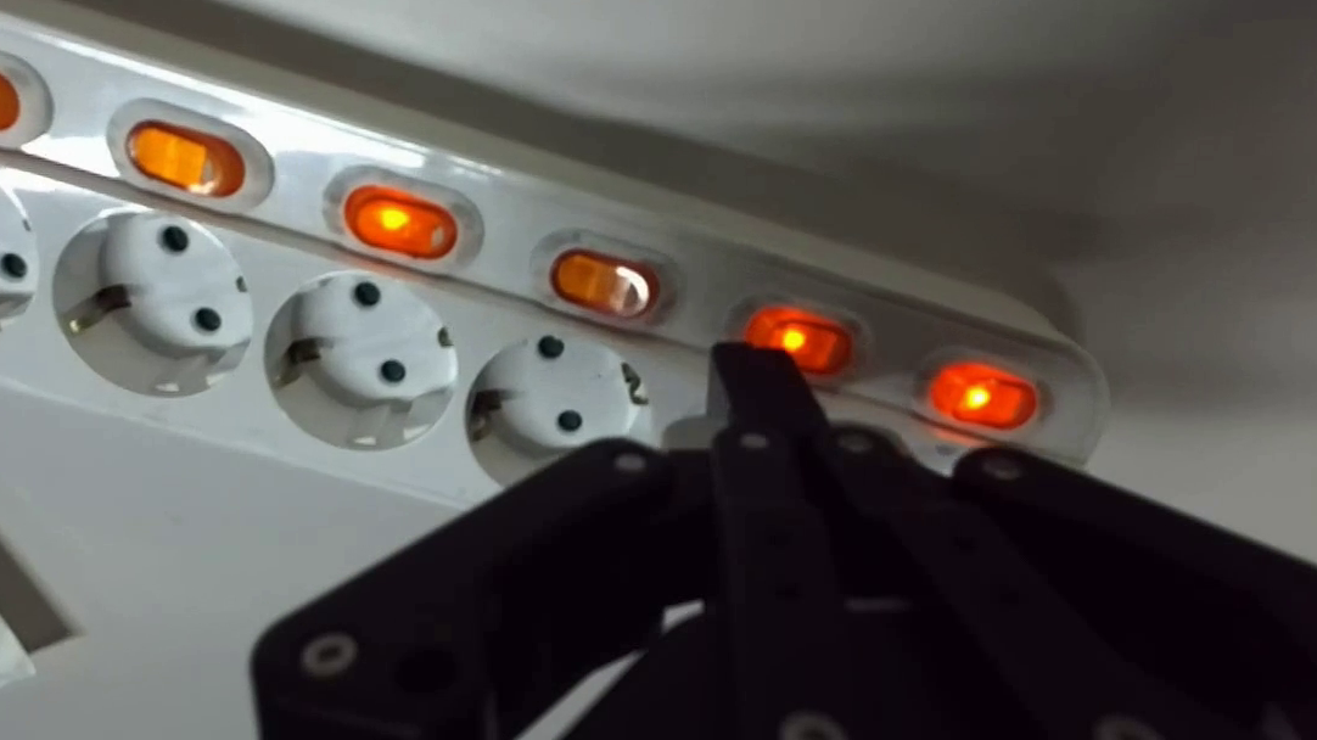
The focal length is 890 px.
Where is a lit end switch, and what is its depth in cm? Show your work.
Location: (982, 396)
Endpoints: (926, 383), (1038, 409)
Size in the image = √((1038 − 926)² + (409 − 383)²) = 115 px
Actual size ≈ 2.5 cm
Distance from the camera = focal length × actual size ÷ size in the image = 890 × 2.5 ÷ 115 = 19.3 cm
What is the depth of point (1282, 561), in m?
0.103
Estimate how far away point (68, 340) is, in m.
0.181
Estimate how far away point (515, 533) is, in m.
0.104
